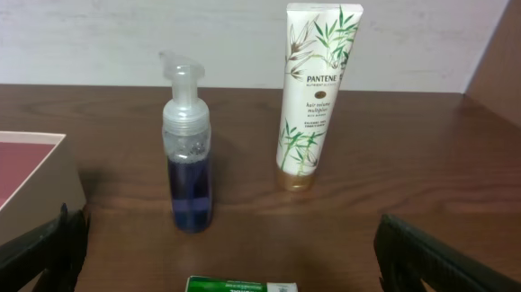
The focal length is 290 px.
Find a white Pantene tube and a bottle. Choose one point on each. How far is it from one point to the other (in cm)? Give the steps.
White Pantene tube: at (321, 23), depth ≈ 26.9 cm
Bottle: at (185, 110), depth ≈ 24.5 cm
Gap in the image plane ≈ 14.7 cm
Depth gap = 26.9 − 24.5 = 2.4 cm
Total distance = √(gap in the image plane² + depth gap²) = √(14.7² + 2.4²) = 14.9 cm
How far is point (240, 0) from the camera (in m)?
0.53
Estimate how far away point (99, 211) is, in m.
0.32
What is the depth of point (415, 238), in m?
0.08
